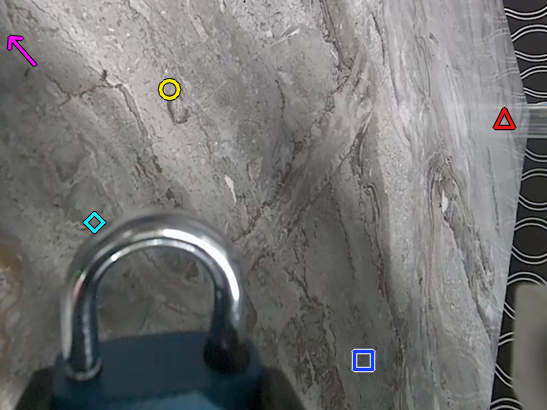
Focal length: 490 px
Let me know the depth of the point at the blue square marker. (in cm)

38.1

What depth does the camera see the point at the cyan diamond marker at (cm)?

16.9

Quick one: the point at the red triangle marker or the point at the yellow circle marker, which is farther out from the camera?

point at the red triangle marker

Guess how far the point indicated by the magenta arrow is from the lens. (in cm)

13.3

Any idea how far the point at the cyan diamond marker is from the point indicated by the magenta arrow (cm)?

6.7

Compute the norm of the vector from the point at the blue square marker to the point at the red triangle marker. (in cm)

45.2

